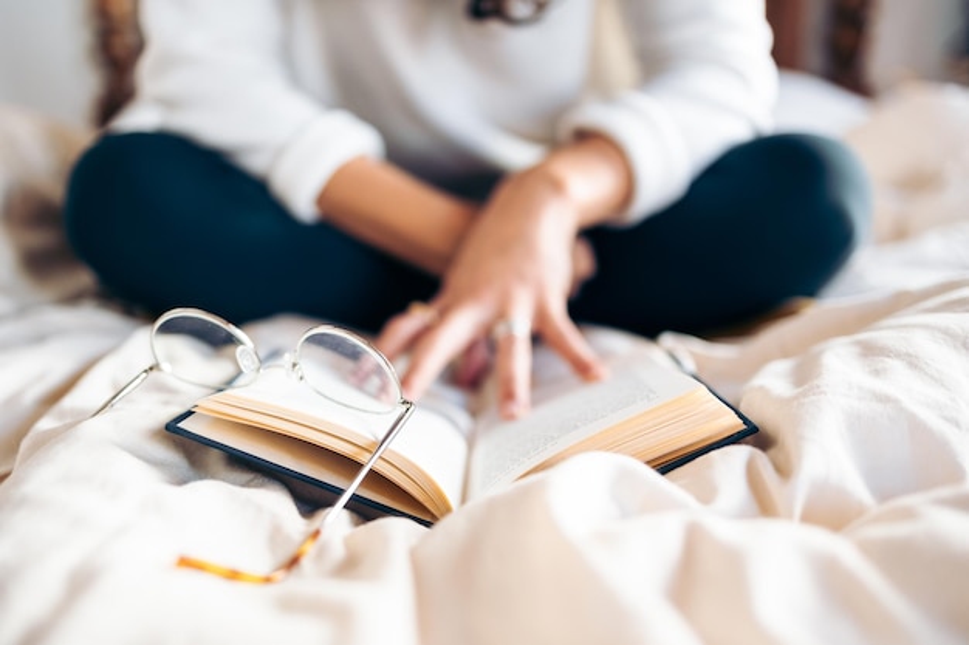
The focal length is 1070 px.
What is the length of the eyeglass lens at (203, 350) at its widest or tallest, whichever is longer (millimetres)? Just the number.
56
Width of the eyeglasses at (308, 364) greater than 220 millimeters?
No.
